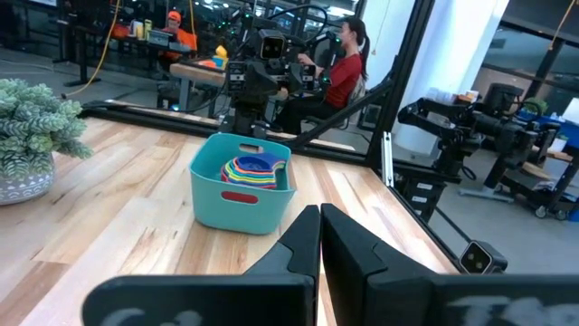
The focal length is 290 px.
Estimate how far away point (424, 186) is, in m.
0.844
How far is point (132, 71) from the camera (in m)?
3.887
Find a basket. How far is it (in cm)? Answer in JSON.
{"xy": [236, 207], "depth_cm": 38.1}
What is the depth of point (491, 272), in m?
0.389
